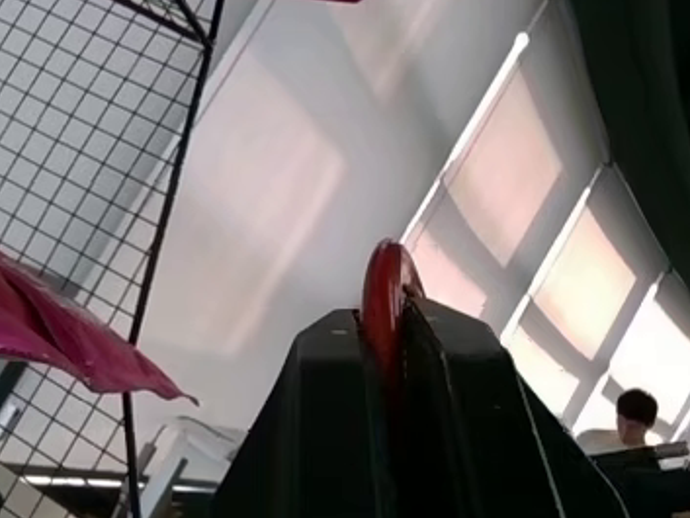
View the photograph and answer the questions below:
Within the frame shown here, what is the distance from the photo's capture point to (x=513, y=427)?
2.68 inches

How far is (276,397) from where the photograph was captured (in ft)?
0.235

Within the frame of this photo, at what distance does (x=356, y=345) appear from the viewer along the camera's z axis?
7.9 centimetres

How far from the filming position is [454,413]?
0.069 m
